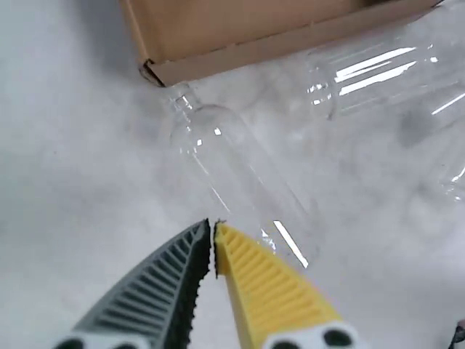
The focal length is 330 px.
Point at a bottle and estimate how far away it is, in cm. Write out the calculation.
Pixel: (223, 159)
Opposite edges: (173, 108), (309, 262)
Apparent size = sqrt((309 - 173)^2 + (262 - 108)^2) = 205 px
Physical size ≈ 12.5 cm
Distance from the camera = focal length * physical size / apparent size = 330 * 12.5 / 205 = 20.1 cm
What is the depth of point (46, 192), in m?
0.193
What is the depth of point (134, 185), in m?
0.195
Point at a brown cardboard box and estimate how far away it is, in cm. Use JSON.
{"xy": [187, 39], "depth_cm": 18.6}
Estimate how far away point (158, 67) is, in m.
0.146
